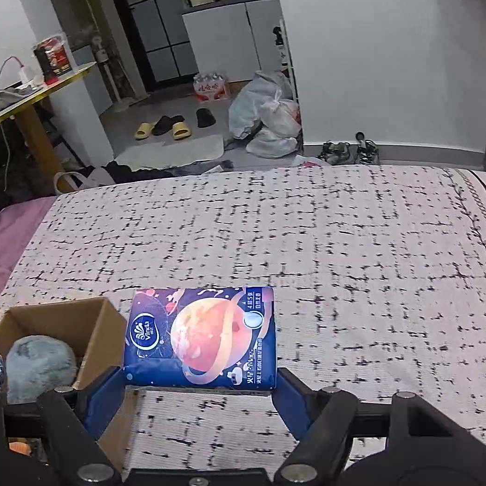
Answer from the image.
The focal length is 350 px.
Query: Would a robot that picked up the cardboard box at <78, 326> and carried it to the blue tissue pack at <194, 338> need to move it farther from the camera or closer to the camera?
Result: closer
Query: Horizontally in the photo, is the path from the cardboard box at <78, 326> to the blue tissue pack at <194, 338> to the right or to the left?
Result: right
